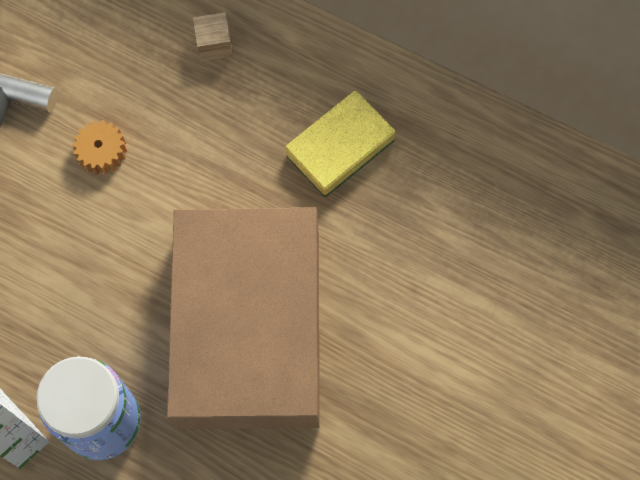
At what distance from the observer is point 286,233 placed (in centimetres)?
128.6

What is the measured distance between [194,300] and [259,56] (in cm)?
29.7

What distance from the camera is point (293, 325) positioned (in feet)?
4.123

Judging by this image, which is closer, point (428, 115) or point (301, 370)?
point (301, 370)

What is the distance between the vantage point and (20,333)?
4.350 feet

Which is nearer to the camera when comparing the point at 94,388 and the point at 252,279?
the point at 94,388

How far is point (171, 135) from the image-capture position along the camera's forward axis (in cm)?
138.9

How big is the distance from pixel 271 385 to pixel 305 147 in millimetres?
258

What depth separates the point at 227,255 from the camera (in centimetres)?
128.1

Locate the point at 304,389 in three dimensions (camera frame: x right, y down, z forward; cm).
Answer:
(-1.4, 13.9, 123.7)

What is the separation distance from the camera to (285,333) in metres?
1.255

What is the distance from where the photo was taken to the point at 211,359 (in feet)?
4.098

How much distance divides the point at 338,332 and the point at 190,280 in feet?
0.515

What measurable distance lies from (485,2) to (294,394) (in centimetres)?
52.3

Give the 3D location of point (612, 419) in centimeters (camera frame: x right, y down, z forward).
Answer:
(28.1, 17.2, 127.8)

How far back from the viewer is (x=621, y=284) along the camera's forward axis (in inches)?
51.99

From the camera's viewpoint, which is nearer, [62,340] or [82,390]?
[82,390]

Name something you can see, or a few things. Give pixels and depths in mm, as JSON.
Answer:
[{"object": "jar", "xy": [88, 408], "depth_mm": 1178}, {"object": "block", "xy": [213, 36], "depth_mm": 1386}]
